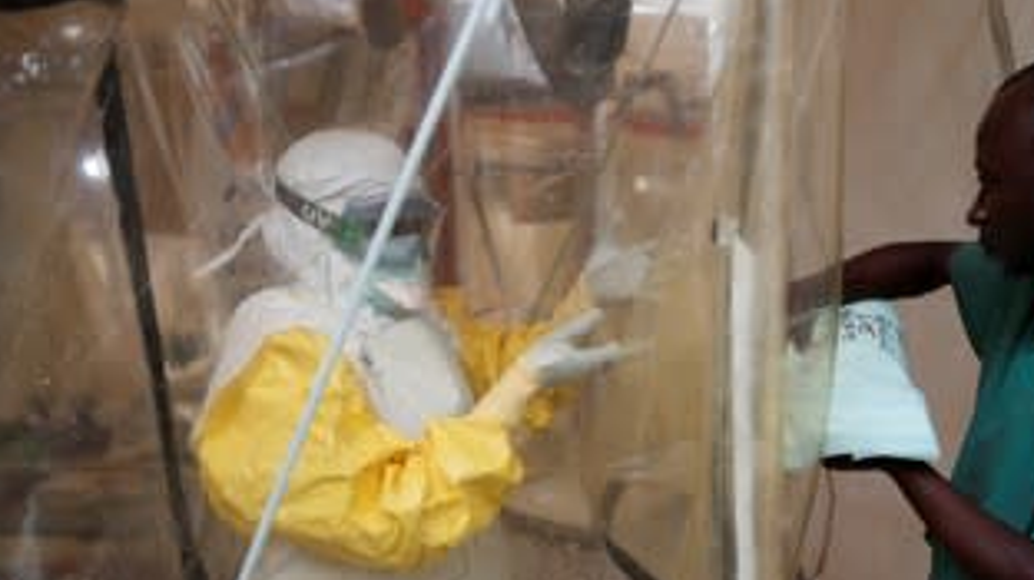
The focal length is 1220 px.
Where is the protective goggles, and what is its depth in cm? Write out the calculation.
Location: (362, 217)
Edge pixels: (280, 200), (435, 223)
Apparent size = √((435 − 280)² + (223 − 200)²) = 157 px
Real size ≈ 19.4 cm
Distance from the camera = focal length × real size / apparent size = 1220 × 19.4 / 157 = 150.8 cm
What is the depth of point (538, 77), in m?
1.585
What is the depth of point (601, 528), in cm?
168.9
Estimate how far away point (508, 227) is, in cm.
170.3
